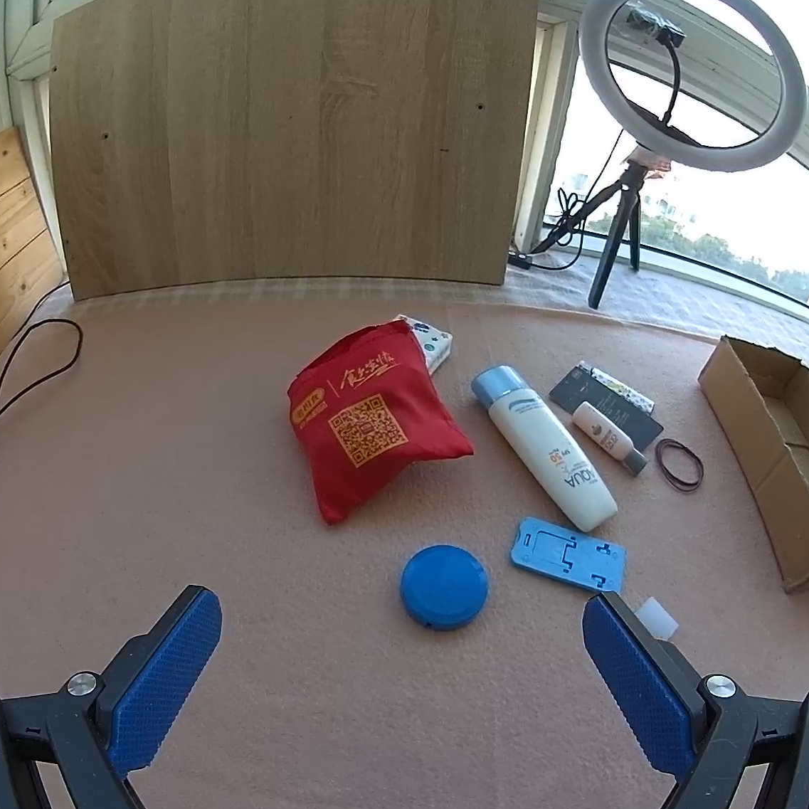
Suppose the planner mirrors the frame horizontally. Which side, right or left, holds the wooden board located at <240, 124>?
Right.
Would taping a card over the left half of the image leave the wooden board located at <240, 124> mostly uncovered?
No.
